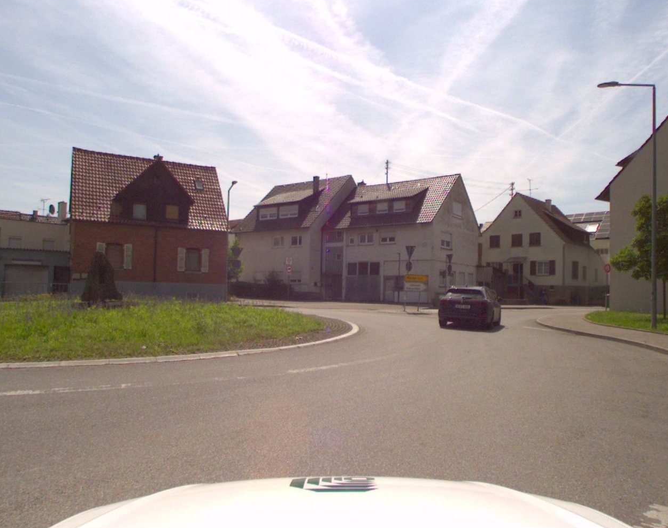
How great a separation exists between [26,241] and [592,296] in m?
49.5

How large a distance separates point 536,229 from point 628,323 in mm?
31919

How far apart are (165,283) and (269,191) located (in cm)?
2399

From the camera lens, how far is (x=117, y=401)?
6.18m

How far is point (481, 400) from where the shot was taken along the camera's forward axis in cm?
672

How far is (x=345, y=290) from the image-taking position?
44655mm

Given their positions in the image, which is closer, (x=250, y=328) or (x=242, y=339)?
(x=242, y=339)

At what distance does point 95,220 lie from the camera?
30.5 m

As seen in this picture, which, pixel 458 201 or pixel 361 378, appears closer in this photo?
pixel 361 378

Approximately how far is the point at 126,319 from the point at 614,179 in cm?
2715

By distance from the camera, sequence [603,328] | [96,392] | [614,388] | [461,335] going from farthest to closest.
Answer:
[603,328] → [461,335] → [614,388] → [96,392]

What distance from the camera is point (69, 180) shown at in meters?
35.0

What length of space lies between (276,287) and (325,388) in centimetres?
3734

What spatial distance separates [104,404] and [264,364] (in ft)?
10.5

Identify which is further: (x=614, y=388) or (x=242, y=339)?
(x=242, y=339)

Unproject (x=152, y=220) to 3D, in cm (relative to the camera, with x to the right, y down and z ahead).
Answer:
(-1142, -264, 3247)

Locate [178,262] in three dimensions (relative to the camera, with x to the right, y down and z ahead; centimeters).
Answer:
(-996, -8, 3296)

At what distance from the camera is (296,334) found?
1240cm

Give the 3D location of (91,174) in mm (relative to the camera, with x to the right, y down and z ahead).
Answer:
(-15544, -5581, 33015)

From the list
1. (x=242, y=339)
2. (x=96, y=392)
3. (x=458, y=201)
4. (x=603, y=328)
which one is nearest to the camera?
(x=96, y=392)

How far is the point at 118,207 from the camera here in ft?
105

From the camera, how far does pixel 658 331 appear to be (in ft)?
54.4

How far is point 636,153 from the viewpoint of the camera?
27973 millimetres
